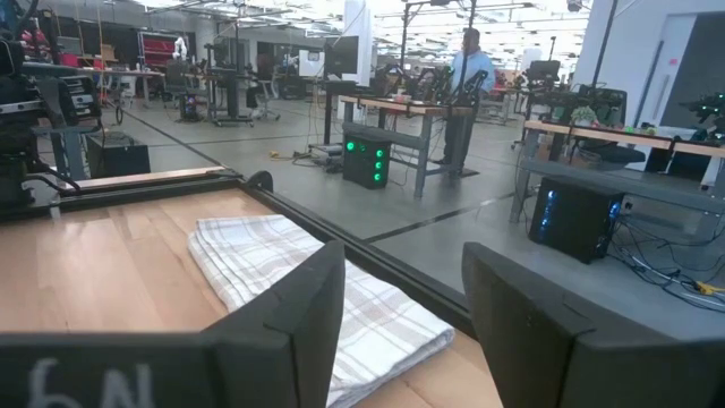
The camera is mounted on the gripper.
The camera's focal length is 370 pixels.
In camera coordinates, the point at (358, 30) has a depth of 14 feet.
The point at (468, 183) sits 14 feet from the camera.
The range from the camera to the point at (102, 35) is 16 feet.
From the look of it, the point at (389, 93) is 12 feet from the camera.
Of the point at (240, 374) and the point at (350, 197), the more remote from the camera is the point at (350, 197).
